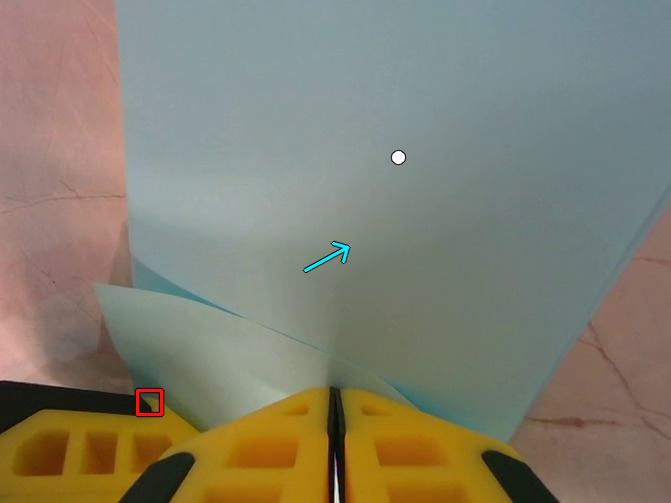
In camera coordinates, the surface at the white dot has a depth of 68 mm.
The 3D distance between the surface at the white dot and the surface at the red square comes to 98 mm.
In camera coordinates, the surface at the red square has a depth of 116 mm.
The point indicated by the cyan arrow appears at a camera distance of 78 mm.
